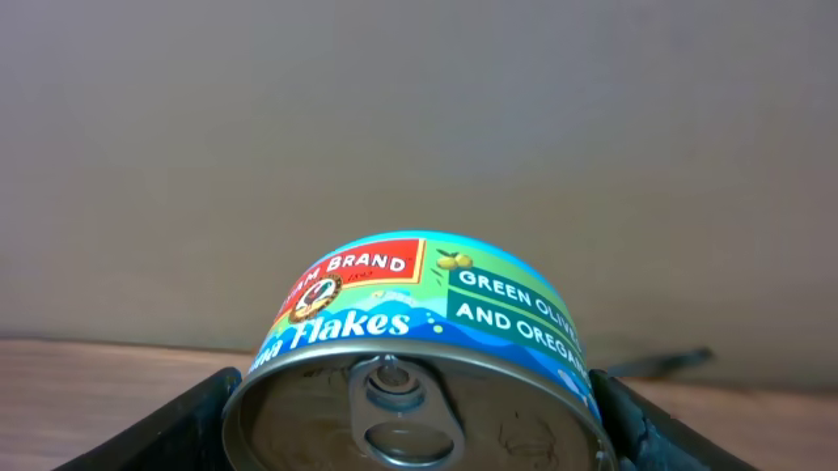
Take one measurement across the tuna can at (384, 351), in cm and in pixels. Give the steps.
Physical span ≈ 5.9 cm
Edge pixels: (259, 351), (580, 351)
Span in the image = 580 - 259 = 321 px
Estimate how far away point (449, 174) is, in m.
0.240
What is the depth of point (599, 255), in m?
0.249
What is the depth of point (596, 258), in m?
0.250
